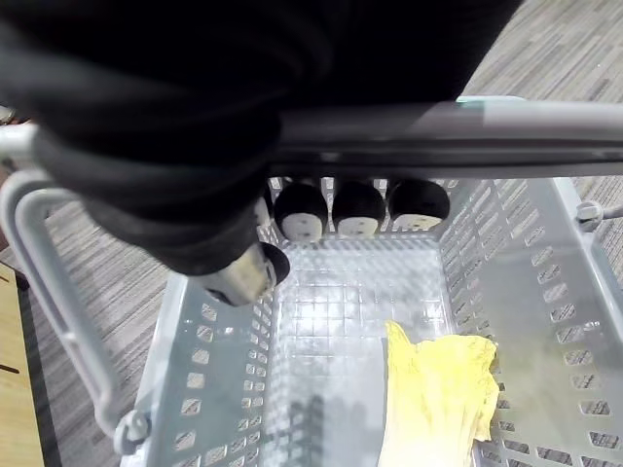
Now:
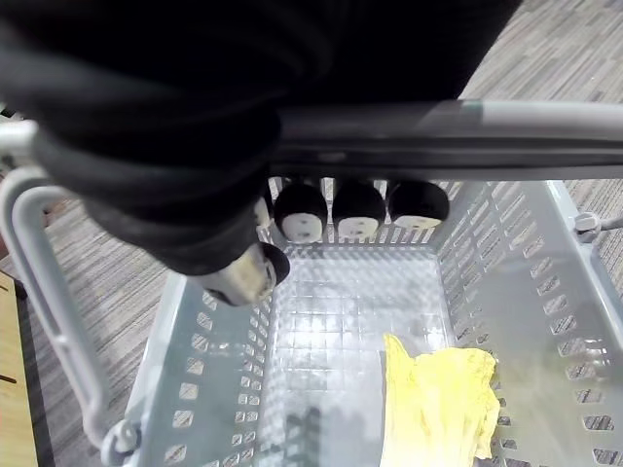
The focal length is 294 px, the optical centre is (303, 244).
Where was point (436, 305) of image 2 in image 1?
[437, 293]
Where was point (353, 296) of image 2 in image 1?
[355, 284]
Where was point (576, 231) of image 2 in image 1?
[578, 219]
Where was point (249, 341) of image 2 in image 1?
[253, 330]
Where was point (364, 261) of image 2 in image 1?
[366, 250]
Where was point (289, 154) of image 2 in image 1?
on the gripper
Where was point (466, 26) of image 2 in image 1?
on the gripper
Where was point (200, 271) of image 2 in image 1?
on the gripper
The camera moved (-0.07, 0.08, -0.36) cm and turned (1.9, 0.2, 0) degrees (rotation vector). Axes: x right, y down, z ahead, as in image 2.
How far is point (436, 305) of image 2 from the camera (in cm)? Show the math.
In image 1: (437, 293)
Lens distortion: small
Without the rotation = (437, 293) rotated by (-1.9, -0.2, 0) degrees = (437, 303)
Disparity in y = 303 - 305 = -2 px, too small to triangulate
Depth by eye ≈ 35.4 cm
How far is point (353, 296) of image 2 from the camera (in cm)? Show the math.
In image 1: (355, 284)
Lens distortion: small
Without the rotation = (355, 284) rotated by (-1.9, -0.2, 0) degrees = (354, 294)
Disparity in y = 294 - 296 = -2 px, too small to triangulate
Depth by eye ≈ 37.1 cm
